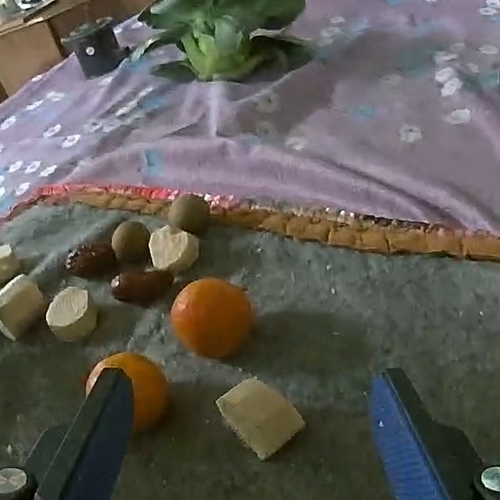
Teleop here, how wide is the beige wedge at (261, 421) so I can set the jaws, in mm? 27 mm.
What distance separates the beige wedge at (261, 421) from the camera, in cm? 16.7 cm.
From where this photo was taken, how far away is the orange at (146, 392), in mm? 190 mm.
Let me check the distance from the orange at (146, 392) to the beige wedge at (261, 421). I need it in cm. 5.0 cm.
